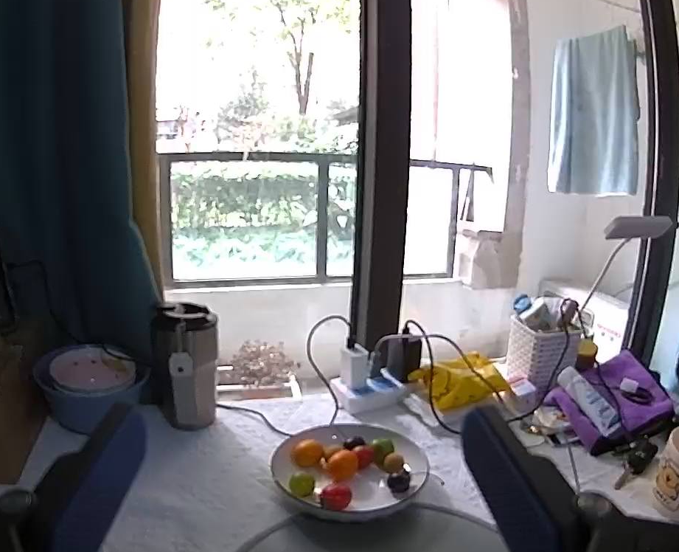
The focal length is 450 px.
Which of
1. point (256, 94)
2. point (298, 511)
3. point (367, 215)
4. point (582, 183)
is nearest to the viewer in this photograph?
point (298, 511)

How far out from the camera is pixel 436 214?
7.980 ft

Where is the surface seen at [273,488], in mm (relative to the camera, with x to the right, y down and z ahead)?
(-71, 240, 468)

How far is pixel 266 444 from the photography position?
0.553 m

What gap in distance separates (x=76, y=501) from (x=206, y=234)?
209.3 centimetres

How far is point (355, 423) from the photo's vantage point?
1.845 ft

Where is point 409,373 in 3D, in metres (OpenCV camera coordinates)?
(0.109, 0.150, 0.682)

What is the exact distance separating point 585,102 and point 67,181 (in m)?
1.893

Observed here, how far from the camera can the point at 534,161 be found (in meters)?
2.305

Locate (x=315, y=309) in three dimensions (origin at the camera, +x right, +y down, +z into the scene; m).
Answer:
(-0.117, 0.161, 2.174)

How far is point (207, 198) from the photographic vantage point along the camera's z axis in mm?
2026

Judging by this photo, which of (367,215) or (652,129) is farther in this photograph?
(652,129)

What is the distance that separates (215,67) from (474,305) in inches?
70.62

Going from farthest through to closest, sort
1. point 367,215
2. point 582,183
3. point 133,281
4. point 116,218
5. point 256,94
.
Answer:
point 256,94 > point 582,183 > point 367,215 > point 133,281 > point 116,218

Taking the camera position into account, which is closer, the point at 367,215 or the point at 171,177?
the point at 367,215

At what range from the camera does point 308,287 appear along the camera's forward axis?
7.081 ft

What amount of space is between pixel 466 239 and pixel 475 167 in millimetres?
399

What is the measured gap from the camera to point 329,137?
211.0cm

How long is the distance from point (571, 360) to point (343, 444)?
40.3 centimetres

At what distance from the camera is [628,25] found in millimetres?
1429

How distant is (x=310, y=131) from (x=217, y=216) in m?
0.589

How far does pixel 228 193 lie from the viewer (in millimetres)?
2051
